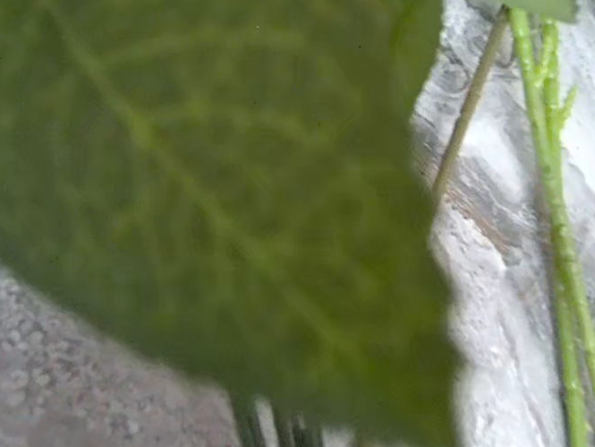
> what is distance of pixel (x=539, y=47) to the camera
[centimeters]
19.5 cm.
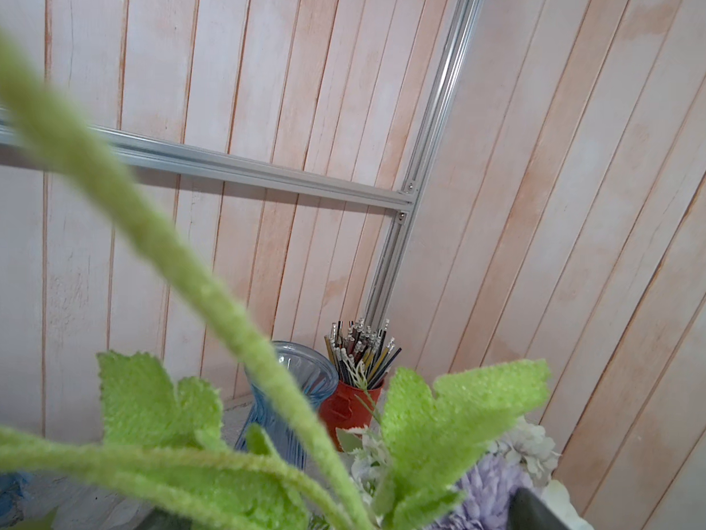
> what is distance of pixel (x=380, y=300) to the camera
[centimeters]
90.1 cm.
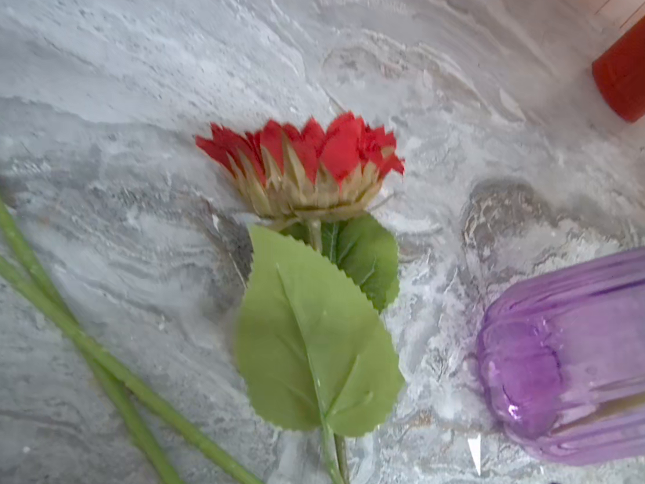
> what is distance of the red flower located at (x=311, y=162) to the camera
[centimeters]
16.6 cm.
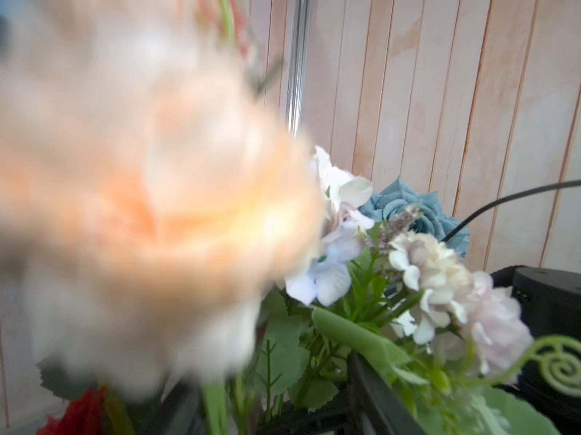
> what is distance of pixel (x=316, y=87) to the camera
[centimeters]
74.0 cm.
